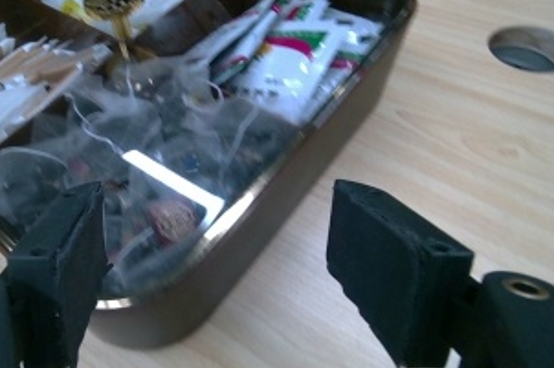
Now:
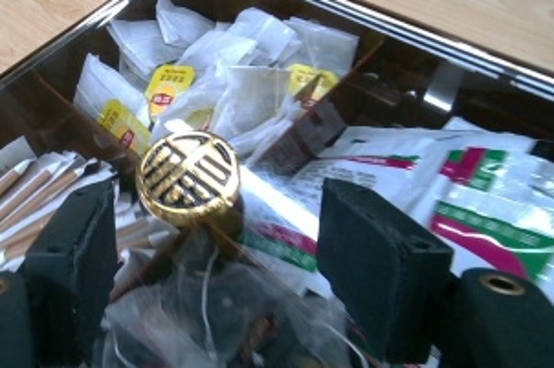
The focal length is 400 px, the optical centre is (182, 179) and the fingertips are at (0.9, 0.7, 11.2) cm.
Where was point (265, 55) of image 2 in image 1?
out of view
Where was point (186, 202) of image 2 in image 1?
[113, 11]
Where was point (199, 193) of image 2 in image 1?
[121, 6]
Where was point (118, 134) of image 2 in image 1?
[74, 18]
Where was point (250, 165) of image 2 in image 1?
[159, 18]
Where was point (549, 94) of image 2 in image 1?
out of view
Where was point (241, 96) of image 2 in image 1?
out of view
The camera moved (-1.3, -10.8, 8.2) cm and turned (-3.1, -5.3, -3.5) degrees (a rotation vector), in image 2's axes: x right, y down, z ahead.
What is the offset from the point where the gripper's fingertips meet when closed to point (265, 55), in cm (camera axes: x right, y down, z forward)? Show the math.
Match in image 1: out of view, so can't triangulate
Depth by eye ≈ 19.8 cm
Right of the camera = (x - centre x) * depth / focal length = (265 - 182) * 19.8 / 400 = 4.1 cm
Down from the camera = (y - centre y) * depth / focal length = (55 - 179) * 19.8 / 400 = -6.1 cm
From the fingertips = (right, down, depth) - fingertips = (4.1, -6.1, 19.8) - (0.9, 0.7, 11.2) = (3.2, -6.8, 8.6) cm
Between the fingers? no
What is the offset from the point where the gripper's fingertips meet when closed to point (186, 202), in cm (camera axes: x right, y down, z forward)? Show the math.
Match in image 1: (113, 11)
Lens distortion: small
Corrected for the turn = (113, 11) rotated by (3.1, 5.3, 3.5) degrees = (161, -16)
Disparity in y = -16 - 202 = -218 px
Pixels from centre = -16 - 179 = -195 px
Depth = (focal length * move down - pixels from centre * move ahead) / disparity = (400 * (-10.8) - (-195) * 8.2) / (-218) = (-4320 - (-1599)) / (-218) = -2721 / (-218) = 12.5 cm
Right of the camera = (x - centre x) * depth / focal length = (186 - 182) * 12.5 / 400 = 0.1 cm
Down from the camera = (y - centre y) * depth / focal length = (202 - 179) * 12.5 / 400 = 0.7 cm
From the fingertips = (right, down, depth) - fingertips = (0.1, 0.7, 12.5) - (0.9, 0.7, 11.2) = (-0.8, 0.0, 1.3) cm
Between the fingers? maybe
